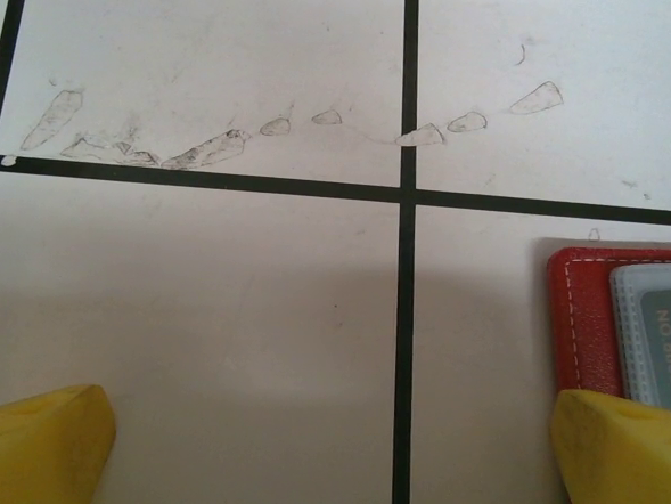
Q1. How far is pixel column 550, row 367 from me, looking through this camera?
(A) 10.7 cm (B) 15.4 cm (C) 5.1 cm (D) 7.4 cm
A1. A

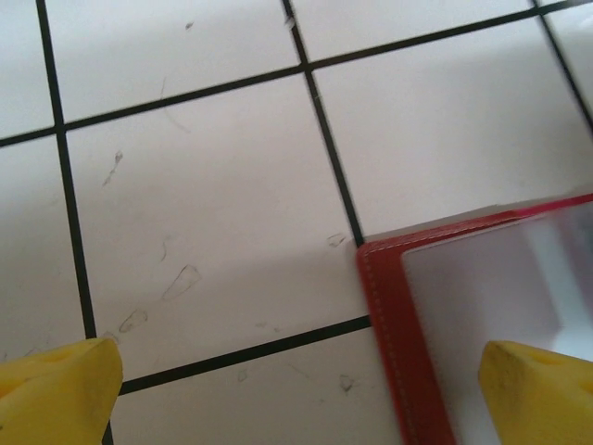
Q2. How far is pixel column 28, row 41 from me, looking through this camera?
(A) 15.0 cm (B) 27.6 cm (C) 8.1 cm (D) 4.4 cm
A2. A

